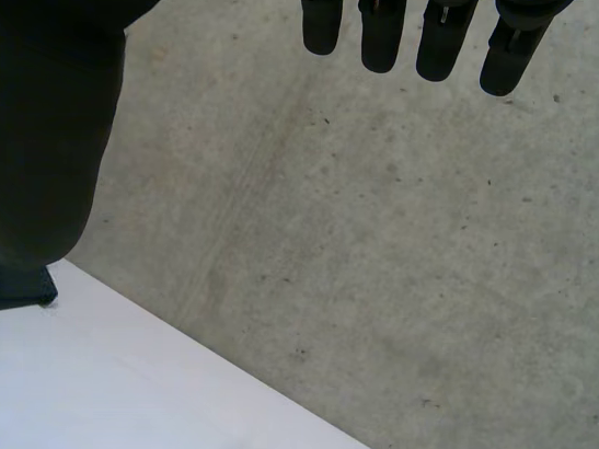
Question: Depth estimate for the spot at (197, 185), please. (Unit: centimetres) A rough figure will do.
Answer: 74

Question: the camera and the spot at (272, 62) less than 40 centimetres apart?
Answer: no

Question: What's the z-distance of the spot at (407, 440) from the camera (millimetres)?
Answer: 658

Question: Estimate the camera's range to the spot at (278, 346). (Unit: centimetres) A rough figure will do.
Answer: 70

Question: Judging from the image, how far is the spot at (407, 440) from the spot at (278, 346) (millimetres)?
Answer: 245

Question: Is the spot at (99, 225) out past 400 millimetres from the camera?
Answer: yes

